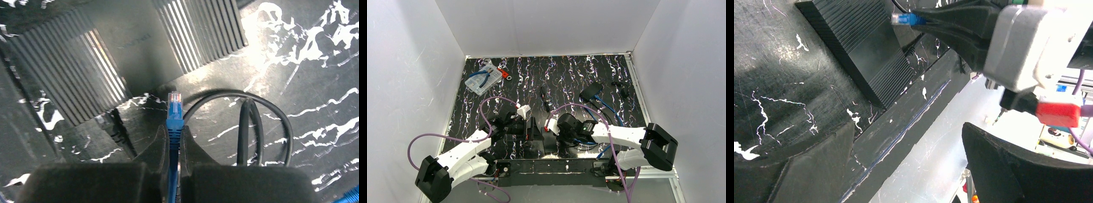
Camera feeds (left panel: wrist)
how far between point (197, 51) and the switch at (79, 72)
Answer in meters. 0.080
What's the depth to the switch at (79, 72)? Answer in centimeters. 12.4
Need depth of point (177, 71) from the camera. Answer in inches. 5.3
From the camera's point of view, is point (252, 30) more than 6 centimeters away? Yes
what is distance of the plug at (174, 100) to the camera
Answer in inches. 5.6
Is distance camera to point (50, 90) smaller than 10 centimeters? No
